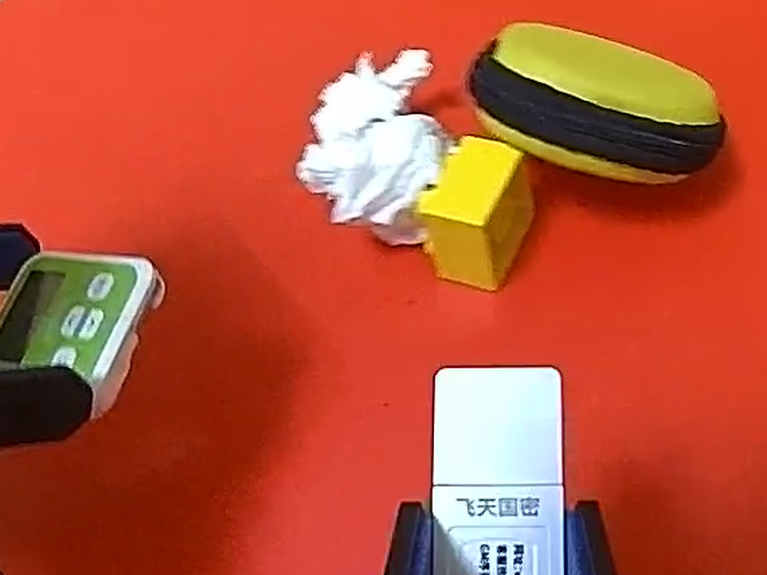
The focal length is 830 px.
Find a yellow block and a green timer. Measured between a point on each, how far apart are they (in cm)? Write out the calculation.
Yellow block: at (480, 210), depth: about 22.6 cm
Green timer: at (77, 313), depth: about 17.4 cm
Gap in the image plane: about 9.7 cm
Depth gap = 22.6 - 17.4 = 5.2 cm
Straight-line distance = sqrt(gap in the image plane^2 + depth gap^2) = sqrt(9.7^2 + 5.2^2) = 11.0 cm
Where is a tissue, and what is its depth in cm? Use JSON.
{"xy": [375, 156], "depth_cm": 24.4}
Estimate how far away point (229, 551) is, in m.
0.21
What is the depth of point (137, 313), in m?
0.17
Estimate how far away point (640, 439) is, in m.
0.22
